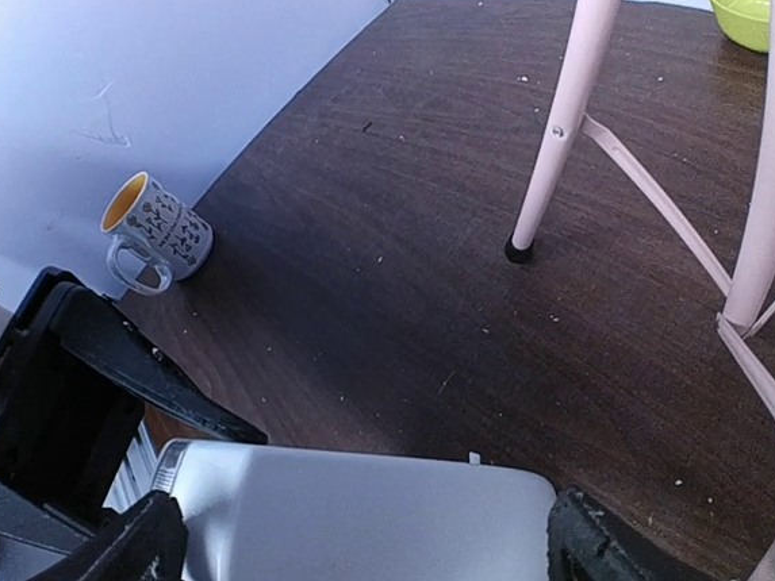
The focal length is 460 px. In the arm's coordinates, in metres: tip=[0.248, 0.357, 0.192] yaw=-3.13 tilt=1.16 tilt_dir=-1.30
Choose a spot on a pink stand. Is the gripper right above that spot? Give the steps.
Pink stand: at (745, 291)
Where the gripper would land: (528, 547)
Error right in the image ≈ 0.137 m
Error up in the image ≈ 0.073 m
Image right, in the arm's axes = (cos(yaw), sin(yaw)) = (cos(-3.13), sin(-3.13)) = (-1.000, -0.012)
Image up, in the arm's axes = (-sin(yaw), cos(yaw)) = (0.012, -1.000)
Move = error right * image right + error up * image up = 0.137 * (-1.000, -0.012) + 0.073 * (0.012, -1.000) = (-0.136, -0.075) m
New position = tip + move = (0.248, 0.357) + (-0.136, -0.075) = (0.112, 0.282) m
Length of the move = sqrt((-0.136)^2 + (-0.075)^2) = 0.155 m
Lined up (within 0.02 m)? 0.155 >= 0.02, so no
